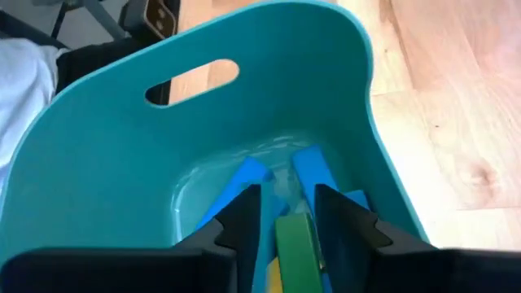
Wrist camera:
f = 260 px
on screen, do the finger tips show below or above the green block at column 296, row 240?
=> Above
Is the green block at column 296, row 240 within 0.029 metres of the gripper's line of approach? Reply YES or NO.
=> NO
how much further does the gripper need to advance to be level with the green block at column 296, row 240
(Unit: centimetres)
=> Approximately 3.9 centimetres
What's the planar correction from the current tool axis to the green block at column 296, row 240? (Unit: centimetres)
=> Right by 1.1 centimetres, down by 5.8 centimetres
